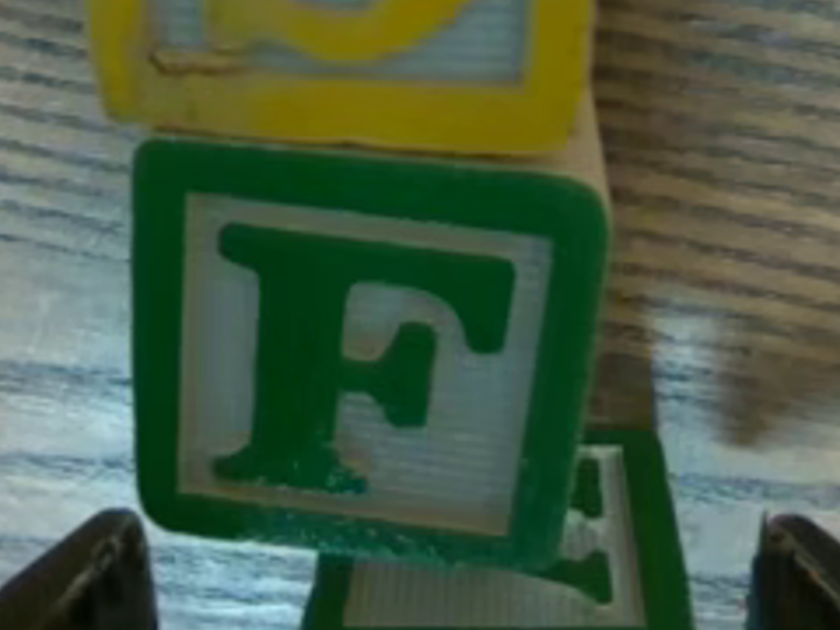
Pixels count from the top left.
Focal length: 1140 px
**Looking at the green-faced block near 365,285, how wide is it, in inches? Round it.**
1 inch

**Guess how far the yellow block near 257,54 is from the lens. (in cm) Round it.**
7 centimeters

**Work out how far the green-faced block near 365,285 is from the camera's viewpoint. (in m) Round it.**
0.07 meters

